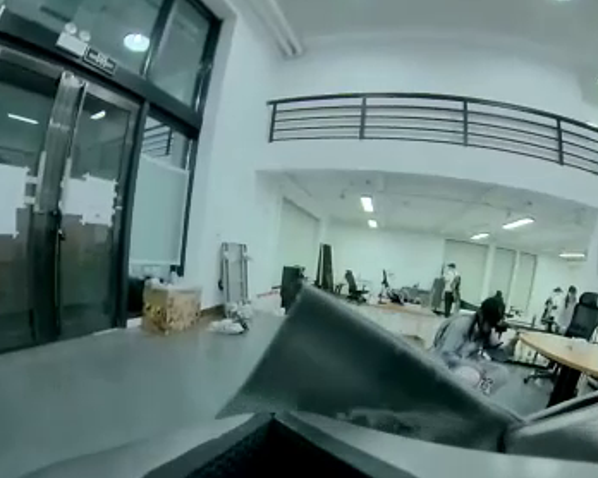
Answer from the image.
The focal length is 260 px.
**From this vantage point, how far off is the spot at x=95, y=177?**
195.4 cm.

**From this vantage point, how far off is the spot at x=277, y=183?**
454.4 cm.

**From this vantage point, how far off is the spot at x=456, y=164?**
315.6 cm.

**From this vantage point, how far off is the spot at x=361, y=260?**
710.3 cm.

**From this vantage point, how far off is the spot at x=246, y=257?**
368.4 cm.

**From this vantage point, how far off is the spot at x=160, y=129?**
261.7 cm.

